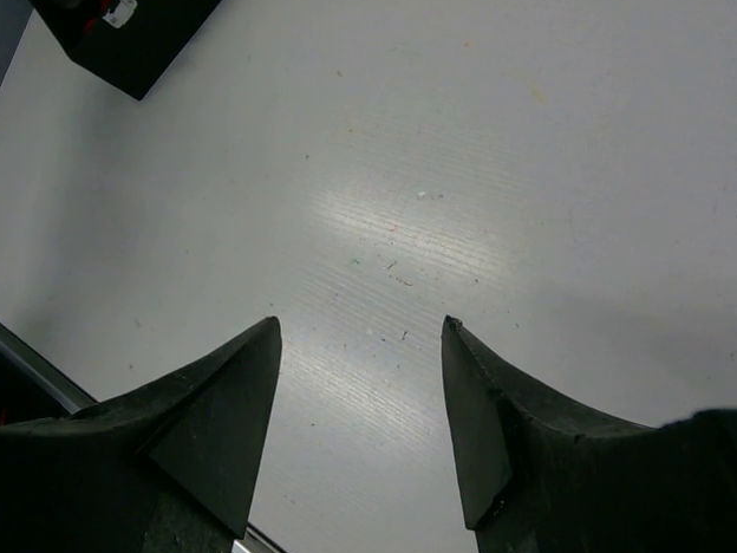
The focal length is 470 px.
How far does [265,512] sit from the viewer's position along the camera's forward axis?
0.351 m

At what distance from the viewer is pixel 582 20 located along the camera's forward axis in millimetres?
313

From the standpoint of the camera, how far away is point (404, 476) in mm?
314

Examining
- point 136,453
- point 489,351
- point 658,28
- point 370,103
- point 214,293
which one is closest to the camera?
point 136,453

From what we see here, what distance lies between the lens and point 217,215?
418 mm

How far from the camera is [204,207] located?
0.425 m

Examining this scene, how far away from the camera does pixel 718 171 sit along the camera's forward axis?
0.267 meters

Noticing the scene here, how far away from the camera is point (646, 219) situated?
27.8 centimetres

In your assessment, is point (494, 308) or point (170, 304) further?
point (170, 304)

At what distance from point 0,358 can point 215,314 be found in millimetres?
286

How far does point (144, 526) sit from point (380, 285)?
27.9 cm

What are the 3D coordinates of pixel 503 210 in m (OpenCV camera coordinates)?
(0.092, -0.045, 0.315)

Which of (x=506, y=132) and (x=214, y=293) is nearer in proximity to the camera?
(x=506, y=132)

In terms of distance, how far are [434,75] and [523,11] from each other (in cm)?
7.7

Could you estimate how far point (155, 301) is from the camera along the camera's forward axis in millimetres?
432

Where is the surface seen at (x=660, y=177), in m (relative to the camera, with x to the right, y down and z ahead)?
(0.179, -0.060, 0.279)

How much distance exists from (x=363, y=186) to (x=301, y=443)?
20.1 centimetres

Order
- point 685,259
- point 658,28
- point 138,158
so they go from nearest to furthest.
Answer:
point 685,259, point 658,28, point 138,158

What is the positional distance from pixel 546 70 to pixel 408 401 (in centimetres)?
24.9

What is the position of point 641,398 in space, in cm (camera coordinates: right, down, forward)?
(15.9, 7.1, 26.5)

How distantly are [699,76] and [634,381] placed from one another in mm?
191

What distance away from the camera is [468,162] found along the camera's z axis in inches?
13.01

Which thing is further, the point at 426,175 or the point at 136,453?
the point at 426,175
